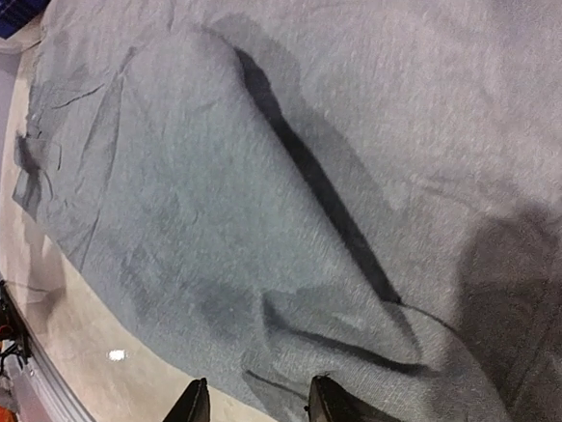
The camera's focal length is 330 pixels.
the grey cloth at (x=186, y=114) offset from the jaw tips along pointing direction - 7.1 cm
tool-frame up/down offset to the grey cloth at (x=186, y=114) - Up by 7.5 cm
sideways alignment to the grey cloth at (x=186, y=114) - Left by 2.9 cm
